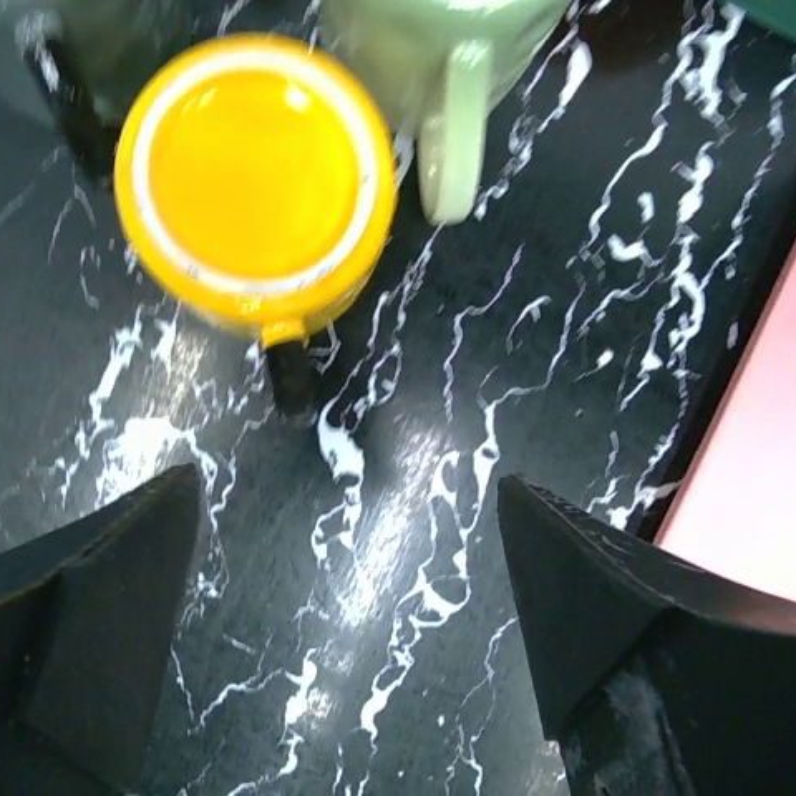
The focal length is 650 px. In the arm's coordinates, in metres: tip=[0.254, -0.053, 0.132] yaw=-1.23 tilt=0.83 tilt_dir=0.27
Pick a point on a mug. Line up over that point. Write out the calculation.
Mug: at (436, 62)
Going straight down, the gripper lands at: (327, 436)
Gap right in the picture ≈ 0.030 m
Gap up in the picture ≈ 0.124 m
Picture right, in the arm's axes = (cos(yaw), sin(yaw)) = (cos(-1.23), sin(-1.23)) = (0.334, -0.942)
Picture up, in the arm's axes = (-sin(yaw), cos(yaw)) = (0.942, 0.334)
Move = gap right * picture right + gap up * picture up = 0.030 * (0.334, -0.942) + 0.124 * (0.942, 0.334) = (0.127, 0.013) m
New position = tip + move = (0.254, -0.053) + (0.127, 0.013) = (0.381, -0.040) m
Distance to move = sqrt(0.127^2 + 0.013^2) = 0.128 m
Already lined up (within 0.02 m)? 0.128 >= 0.02, so no
